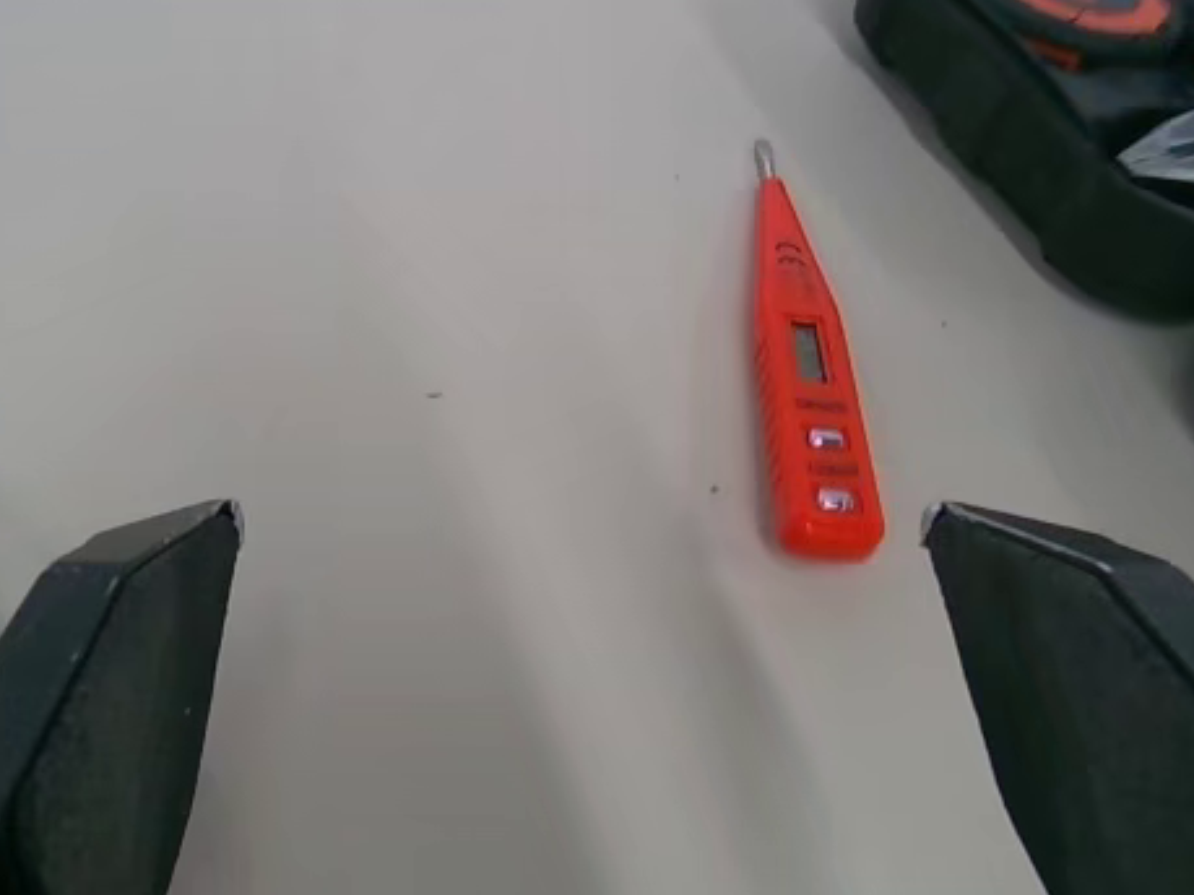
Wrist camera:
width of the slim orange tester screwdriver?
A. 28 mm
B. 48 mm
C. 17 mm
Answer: C. 17 mm
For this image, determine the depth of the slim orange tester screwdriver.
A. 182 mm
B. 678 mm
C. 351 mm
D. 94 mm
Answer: A. 182 mm
